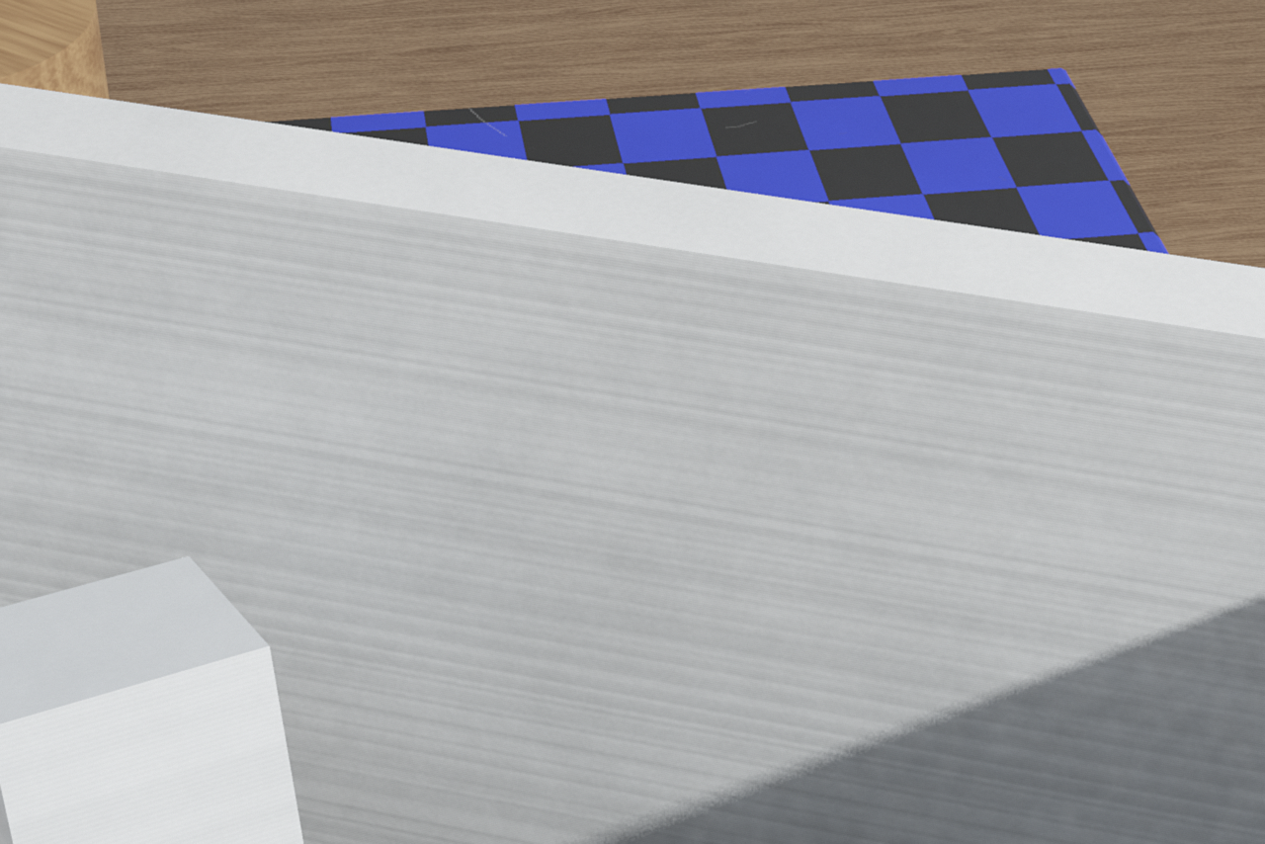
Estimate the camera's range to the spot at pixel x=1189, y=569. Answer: Close to 28.1 centimetres.
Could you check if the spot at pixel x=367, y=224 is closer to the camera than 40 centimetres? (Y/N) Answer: Y
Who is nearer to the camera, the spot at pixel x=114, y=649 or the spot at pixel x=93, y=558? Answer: Closer: the spot at pixel x=114, y=649
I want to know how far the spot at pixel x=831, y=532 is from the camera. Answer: Maybe 29.1 centimetres.
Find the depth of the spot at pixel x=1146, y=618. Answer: Around 28.7 centimetres.
